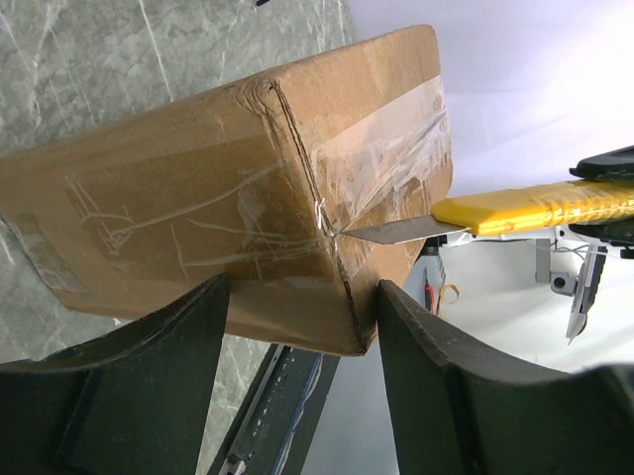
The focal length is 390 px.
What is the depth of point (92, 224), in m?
0.178
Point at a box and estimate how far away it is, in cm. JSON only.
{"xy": [241, 178], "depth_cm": 12.0}
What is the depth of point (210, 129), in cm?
11.6
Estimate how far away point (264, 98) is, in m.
0.104
